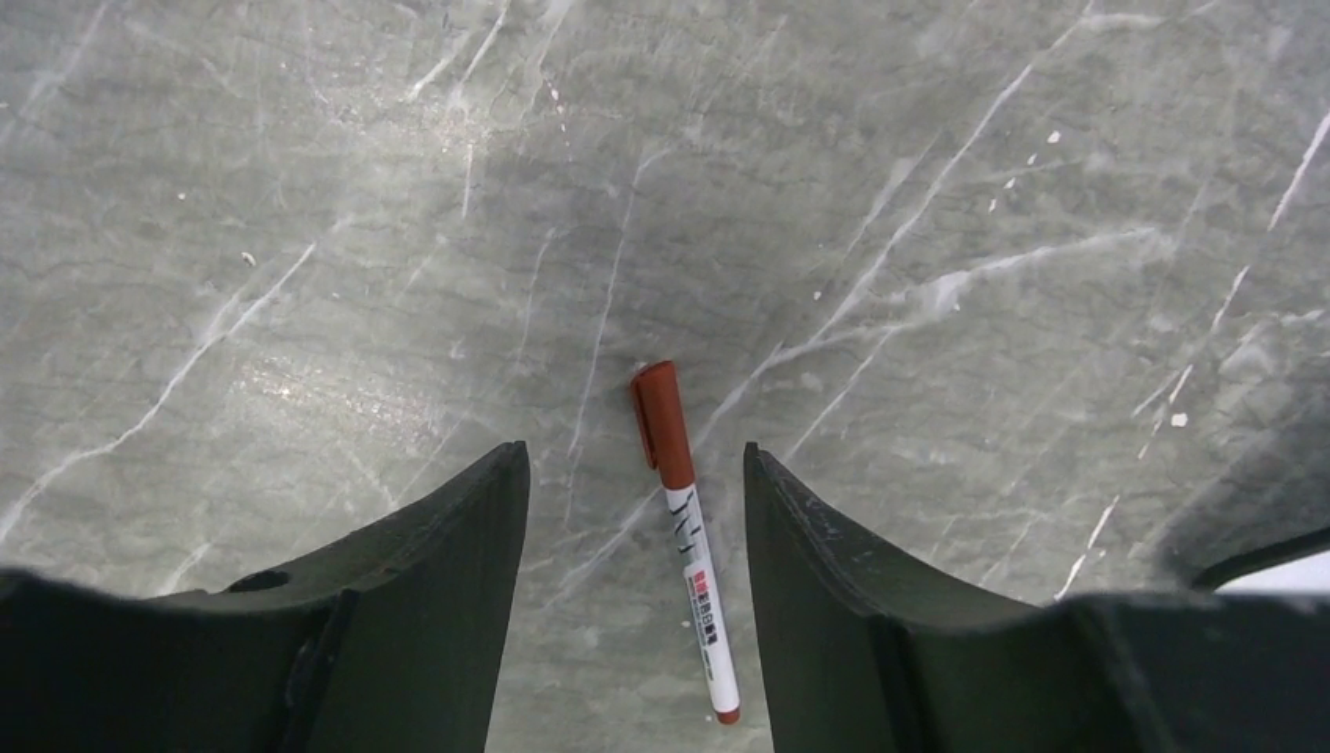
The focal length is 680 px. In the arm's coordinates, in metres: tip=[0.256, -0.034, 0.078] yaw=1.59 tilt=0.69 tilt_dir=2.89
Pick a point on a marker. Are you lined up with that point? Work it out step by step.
Marker: pixel (653, 385)
Going straight down, the gripper lands at: (597, 387)
Offset right in the image ≈ 0.016 m
Offset up in the image ≈ 0.002 m
Image right, in the arm's axes = (cos(yaw), sin(yaw)) = (cos(1.59), sin(1.59)) = (-0.019, 1.000)
Image up, in the arm's axes = (-sin(yaw), cos(yaw)) = (-1.000, -0.019)
Move = offset right · image right + offset up · image up = 0.016 · (-0.019, 1.000) + 0.002 · (-1.000, -0.019) = (-0.002, 0.016) m
Target = tip + move = (0.256, -0.034) + (-0.002, 0.016) = (0.254, -0.018) m
Distance to move = √((-0.002)² + 0.016²) = 0.016 m
Lined up (within 0.02 m)? 0.016 < 0.02, so yes
